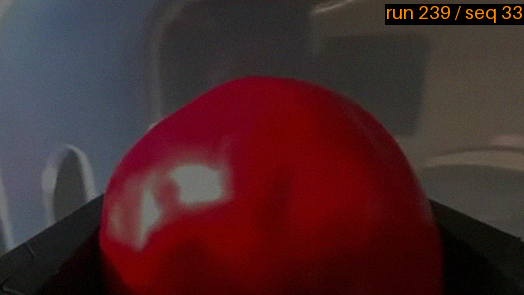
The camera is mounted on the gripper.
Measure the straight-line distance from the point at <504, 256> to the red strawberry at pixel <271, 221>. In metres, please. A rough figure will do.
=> Roughly 0.04 meters.
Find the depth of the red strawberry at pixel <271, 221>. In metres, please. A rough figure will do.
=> Roughly 0.07 meters.
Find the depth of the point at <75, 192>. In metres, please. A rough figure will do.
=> Roughly 0.17 meters.
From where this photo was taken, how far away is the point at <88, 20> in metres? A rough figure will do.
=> Roughly 0.14 meters.
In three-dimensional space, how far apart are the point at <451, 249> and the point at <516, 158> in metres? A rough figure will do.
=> Roughly 0.09 meters.
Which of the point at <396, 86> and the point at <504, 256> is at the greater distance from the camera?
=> The point at <396, 86>.
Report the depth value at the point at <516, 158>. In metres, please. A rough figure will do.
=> Roughly 0.16 meters.
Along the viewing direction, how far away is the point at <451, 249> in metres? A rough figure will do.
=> Roughly 0.08 meters.
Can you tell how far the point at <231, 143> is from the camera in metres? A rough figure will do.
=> Roughly 0.07 meters.
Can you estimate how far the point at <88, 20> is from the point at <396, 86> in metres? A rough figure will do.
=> Roughly 0.10 meters.
